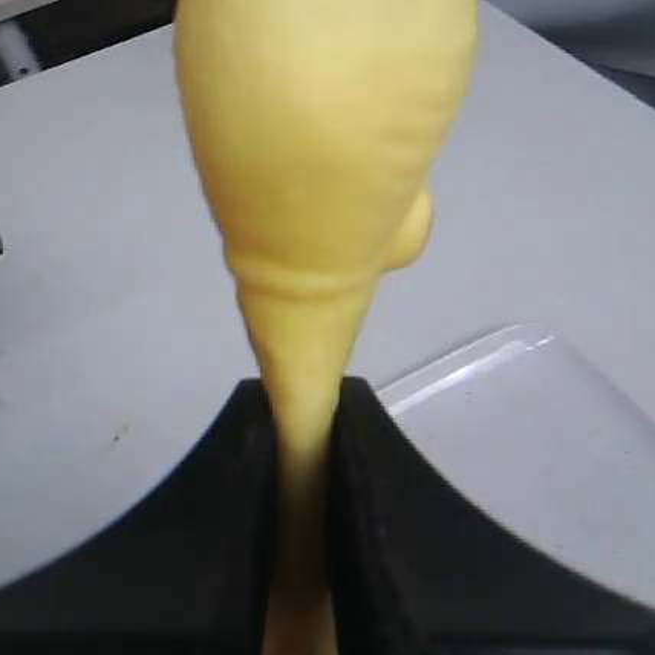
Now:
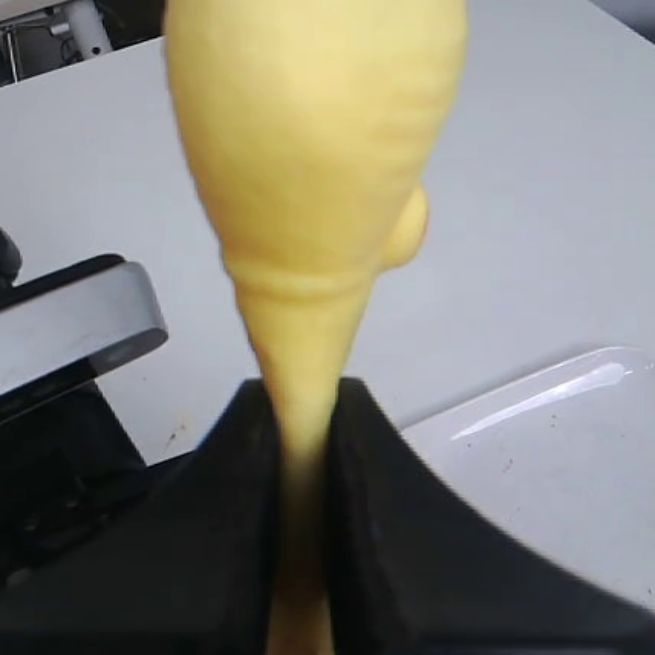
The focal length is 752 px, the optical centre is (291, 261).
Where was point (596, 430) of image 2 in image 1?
[505, 402]
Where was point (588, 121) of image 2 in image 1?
[494, 117]
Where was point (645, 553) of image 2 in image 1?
[550, 509]
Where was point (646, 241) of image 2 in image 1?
[548, 225]
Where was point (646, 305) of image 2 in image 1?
[548, 284]
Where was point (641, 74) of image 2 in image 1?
[542, 69]
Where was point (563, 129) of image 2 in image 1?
[472, 125]
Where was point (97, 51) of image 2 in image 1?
[25, 72]
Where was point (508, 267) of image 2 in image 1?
[425, 257]
